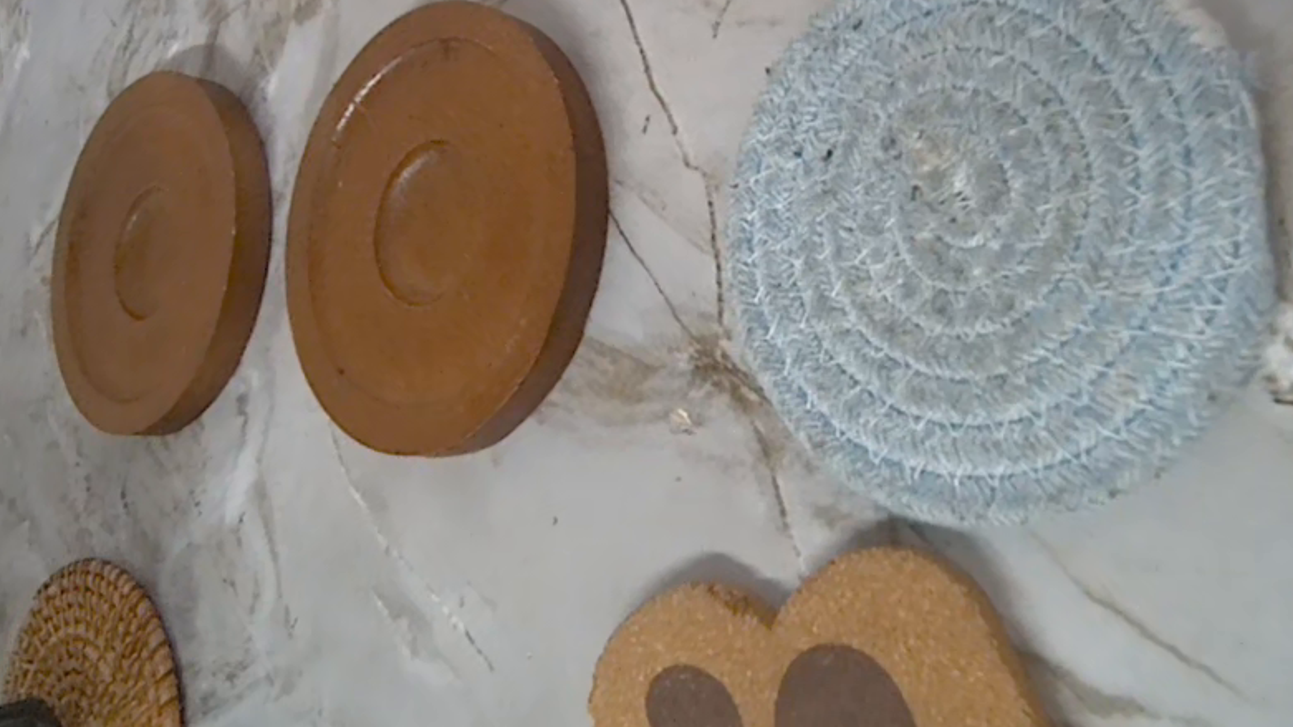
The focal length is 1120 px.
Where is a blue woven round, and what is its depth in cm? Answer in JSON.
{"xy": [994, 247], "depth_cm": 20.1}
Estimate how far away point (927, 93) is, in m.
0.212
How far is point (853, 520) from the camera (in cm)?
21.8
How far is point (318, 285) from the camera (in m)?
0.302
